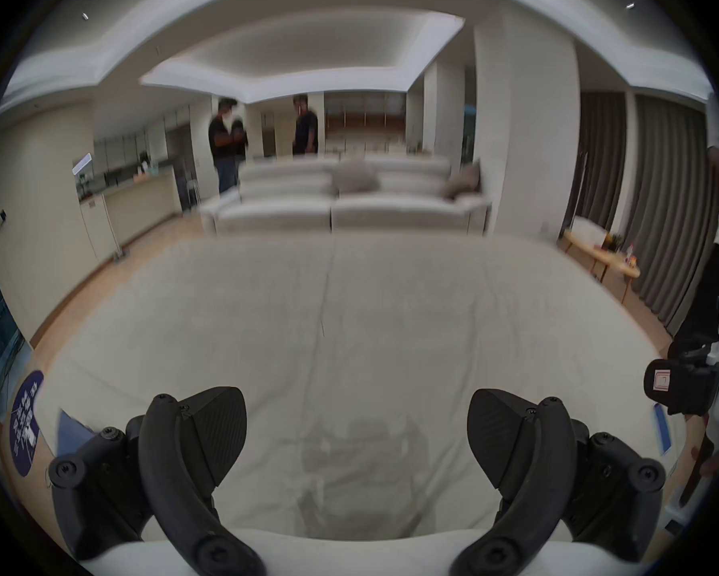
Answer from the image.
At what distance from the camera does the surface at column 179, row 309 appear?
19.6 inches
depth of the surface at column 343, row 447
10.4 inches
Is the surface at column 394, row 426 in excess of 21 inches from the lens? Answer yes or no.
no
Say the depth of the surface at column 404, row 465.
9.5 inches
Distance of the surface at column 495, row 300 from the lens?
21.0 inches
